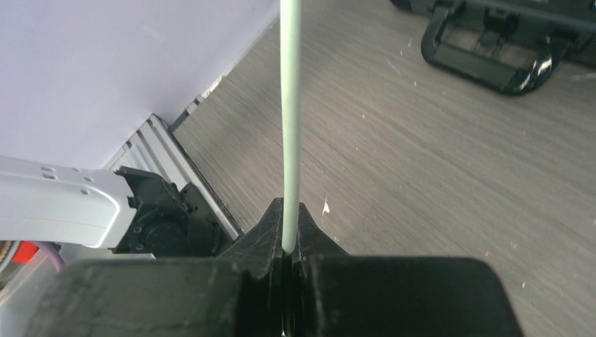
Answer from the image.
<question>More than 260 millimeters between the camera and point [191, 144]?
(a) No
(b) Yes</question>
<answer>(b) Yes</answer>
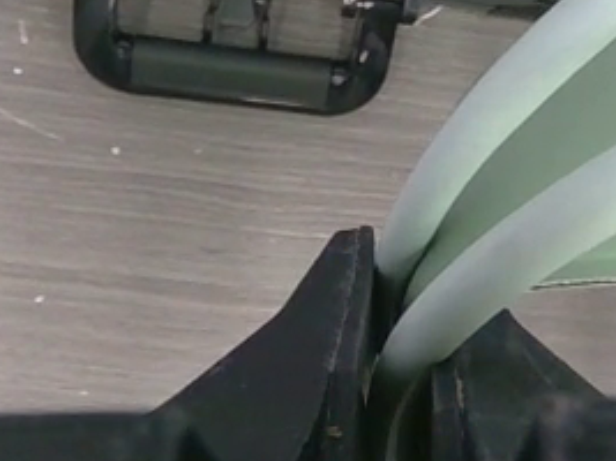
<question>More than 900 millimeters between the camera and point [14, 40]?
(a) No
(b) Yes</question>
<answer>(a) No</answer>
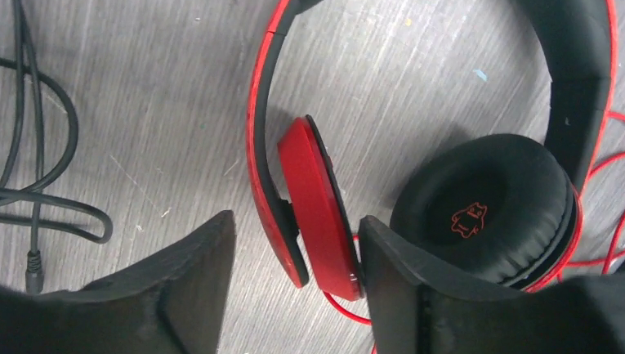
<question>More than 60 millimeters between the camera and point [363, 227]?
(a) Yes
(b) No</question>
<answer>(a) Yes</answer>
